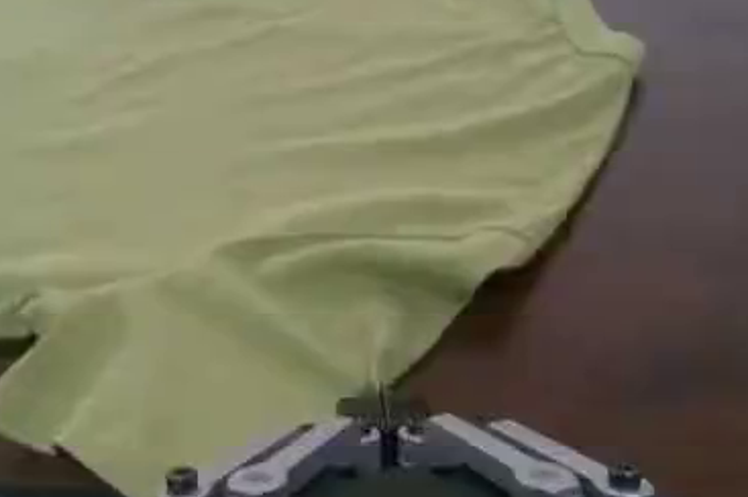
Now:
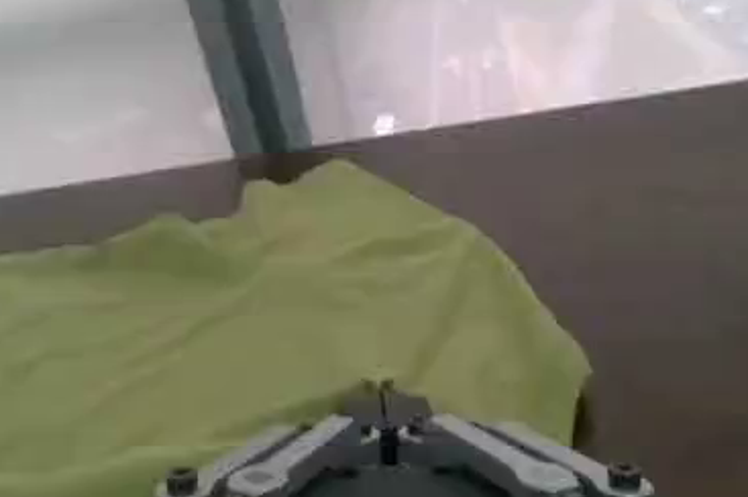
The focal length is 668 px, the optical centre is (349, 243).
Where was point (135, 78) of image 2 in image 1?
out of view
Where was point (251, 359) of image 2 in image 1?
[337, 31]
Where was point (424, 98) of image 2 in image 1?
out of view
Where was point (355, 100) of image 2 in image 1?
out of view
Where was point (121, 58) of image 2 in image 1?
out of view
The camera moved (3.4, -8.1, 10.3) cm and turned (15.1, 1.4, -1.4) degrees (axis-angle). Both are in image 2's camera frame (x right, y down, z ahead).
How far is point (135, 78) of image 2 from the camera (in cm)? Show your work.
In image 1: out of view, so can't triangulate
Estimated depth ~ 78.0 cm
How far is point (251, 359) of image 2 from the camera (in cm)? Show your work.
In image 1: (337, 31)
Lens distortion: small
With the camera's turn undone = (337, 31) rotated by (-15.1, -1.4, 1.4) degrees = (324, 213)
Disparity in y = 213 - 359 = -146 px
Pixels from centre = 213 - 243 = -30 px
Depth = (focal length * move down - pixels from centre * move ahead) / disparity = (668 * (-8.1) - (-30) * 10.3) / (-146) = (-5410.8 - (-309)) / (-146) = -5101.8 / (-146) = 34.9 cm
